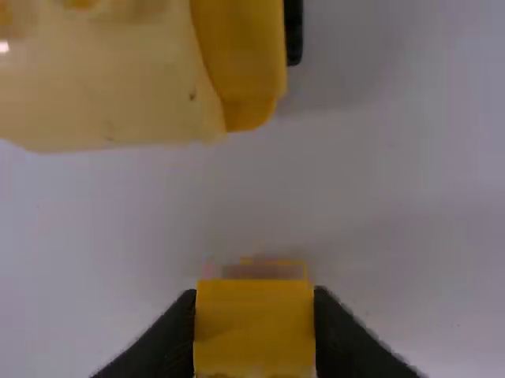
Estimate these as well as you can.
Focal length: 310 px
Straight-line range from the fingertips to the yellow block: 1.6 centimeters.
